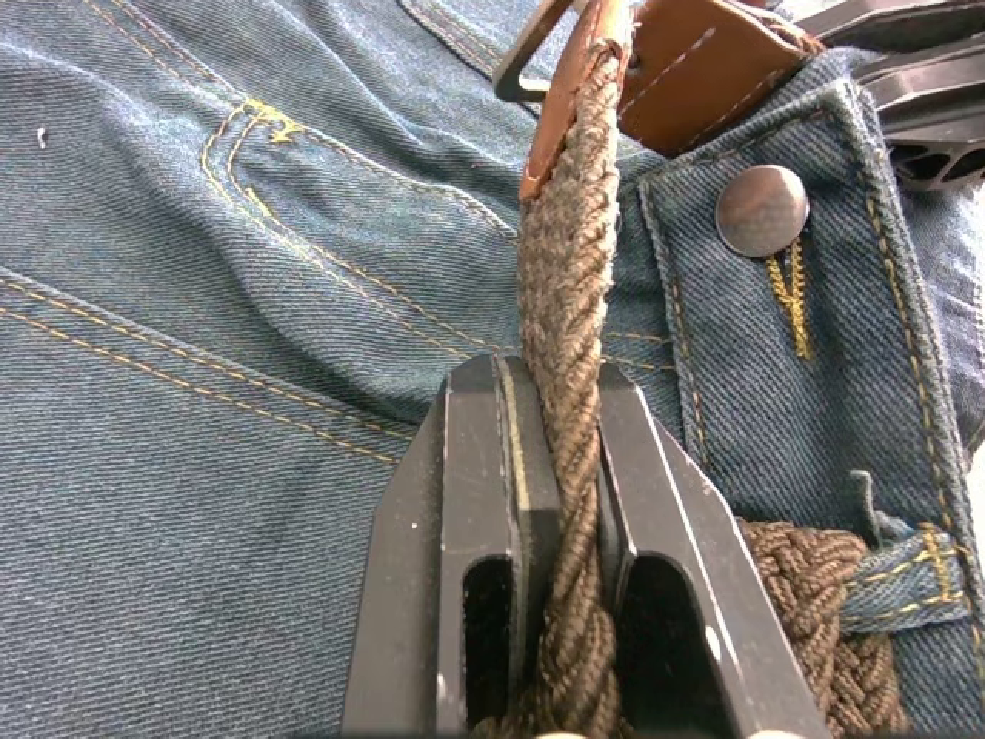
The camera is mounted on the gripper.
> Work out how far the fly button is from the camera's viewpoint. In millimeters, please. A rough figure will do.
111 mm.
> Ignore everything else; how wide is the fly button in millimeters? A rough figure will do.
16 mm.
